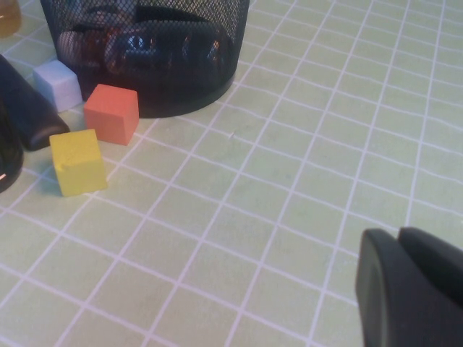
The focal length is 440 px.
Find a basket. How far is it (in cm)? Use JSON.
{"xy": [188, 79], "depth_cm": 42.3}
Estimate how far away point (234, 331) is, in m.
0.296
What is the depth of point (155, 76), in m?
0.417
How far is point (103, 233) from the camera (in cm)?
33.9
